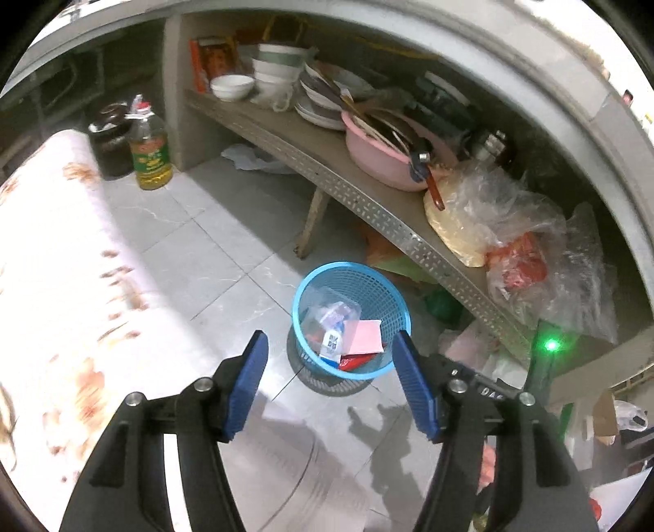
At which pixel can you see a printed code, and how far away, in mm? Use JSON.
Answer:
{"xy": [332, 346], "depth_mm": 513}

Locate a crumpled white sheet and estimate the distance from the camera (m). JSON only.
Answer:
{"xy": [254, 158], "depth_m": 0.925}

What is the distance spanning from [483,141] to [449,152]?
0.165 meters

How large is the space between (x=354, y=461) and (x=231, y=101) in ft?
3.409

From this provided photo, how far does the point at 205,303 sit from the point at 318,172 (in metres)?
0.453

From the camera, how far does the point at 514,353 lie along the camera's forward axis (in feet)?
1.408

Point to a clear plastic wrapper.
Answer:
(327, 305)

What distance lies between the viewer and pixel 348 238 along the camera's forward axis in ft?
2.906

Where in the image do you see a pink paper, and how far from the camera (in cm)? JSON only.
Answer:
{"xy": [365, 337], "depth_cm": 53.7}

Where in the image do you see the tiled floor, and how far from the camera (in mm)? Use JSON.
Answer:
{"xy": [196, 262], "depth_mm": 684}

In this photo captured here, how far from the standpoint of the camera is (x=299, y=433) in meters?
0.533

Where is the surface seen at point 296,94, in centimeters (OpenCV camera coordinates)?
(-8.2, -48.7, 54.3)

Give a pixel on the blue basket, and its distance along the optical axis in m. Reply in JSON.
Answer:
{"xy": [350, 319], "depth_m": 0.561}

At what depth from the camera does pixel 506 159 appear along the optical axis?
53.0cm

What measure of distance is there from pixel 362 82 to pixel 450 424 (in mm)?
738

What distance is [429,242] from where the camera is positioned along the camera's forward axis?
0.445 metres

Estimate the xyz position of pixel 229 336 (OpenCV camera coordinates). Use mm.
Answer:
(-256, 159, 610)

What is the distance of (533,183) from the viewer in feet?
1.608

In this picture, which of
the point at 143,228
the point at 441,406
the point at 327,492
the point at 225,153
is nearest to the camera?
the point at 441,406

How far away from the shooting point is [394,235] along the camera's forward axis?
0.480 m

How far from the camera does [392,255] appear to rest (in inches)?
27.81

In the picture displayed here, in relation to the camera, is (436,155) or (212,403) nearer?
(212,403)

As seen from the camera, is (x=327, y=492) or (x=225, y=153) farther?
(x=225, y=153)
